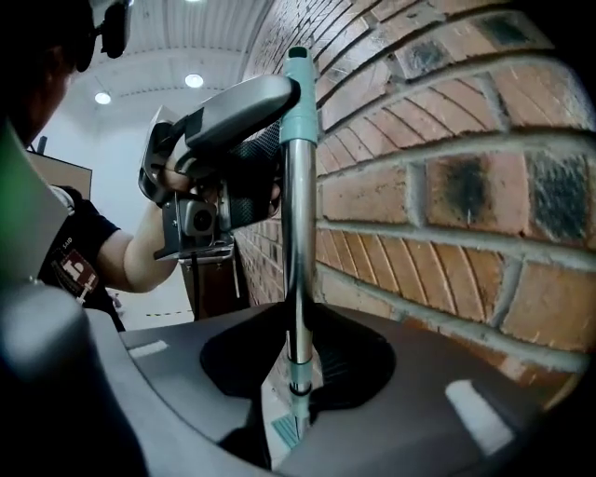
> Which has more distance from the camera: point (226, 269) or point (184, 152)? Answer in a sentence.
Seen from the camera, of point (184, 152) and point (226, 269) the further one is point (226, 269).
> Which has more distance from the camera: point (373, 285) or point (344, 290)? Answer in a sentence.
Seen from the camera, of point (344, 290) and point (373, 285) the further one is point (344, 290).
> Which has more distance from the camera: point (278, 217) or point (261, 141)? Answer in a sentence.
Seen from the camera, of point (261, 141) and point (278, 217) the further one is point (278, 217).
